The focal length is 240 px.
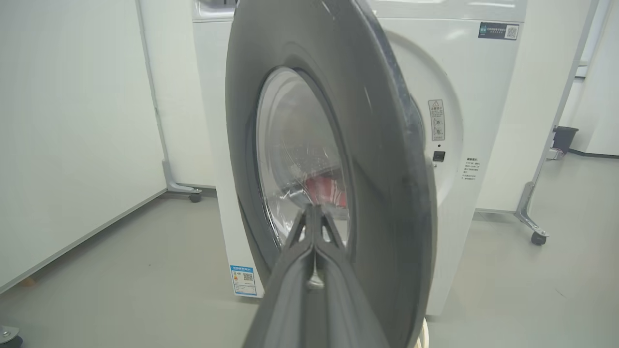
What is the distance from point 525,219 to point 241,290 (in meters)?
1.265

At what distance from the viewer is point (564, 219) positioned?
121.0 centimetres

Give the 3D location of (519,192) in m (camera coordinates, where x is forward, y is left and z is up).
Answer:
(1.077, -0.967, -0.031)

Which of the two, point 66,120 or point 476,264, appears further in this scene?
point 476,264

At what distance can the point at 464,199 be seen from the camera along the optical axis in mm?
485

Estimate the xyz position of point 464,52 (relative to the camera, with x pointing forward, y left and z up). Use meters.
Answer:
(0.392, -0.259, 0.226)

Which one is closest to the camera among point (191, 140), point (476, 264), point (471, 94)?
point (471, 94)

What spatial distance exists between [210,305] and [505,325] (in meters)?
0.827

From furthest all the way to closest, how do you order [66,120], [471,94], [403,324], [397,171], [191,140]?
[191,140], [66,120], [471,94], [403,324], [397,171]

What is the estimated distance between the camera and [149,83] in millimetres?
1045

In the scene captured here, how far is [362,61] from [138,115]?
121.3 centimetres

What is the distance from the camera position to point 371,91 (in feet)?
0.373

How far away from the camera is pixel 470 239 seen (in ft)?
3.375

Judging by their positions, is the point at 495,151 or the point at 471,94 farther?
the point at 495,151

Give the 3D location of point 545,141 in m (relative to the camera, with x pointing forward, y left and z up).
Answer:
(0.969, -0.995, 0.188)

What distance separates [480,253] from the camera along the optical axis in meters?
0.931

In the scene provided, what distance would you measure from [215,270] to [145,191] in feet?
1.941

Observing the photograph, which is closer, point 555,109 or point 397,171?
point 397,171

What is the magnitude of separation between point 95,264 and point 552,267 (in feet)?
5.464

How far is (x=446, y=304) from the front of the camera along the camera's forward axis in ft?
2.288

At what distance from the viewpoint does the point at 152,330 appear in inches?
23.02

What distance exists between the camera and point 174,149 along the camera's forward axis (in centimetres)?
118.5

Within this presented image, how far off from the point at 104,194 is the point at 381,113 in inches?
44.59
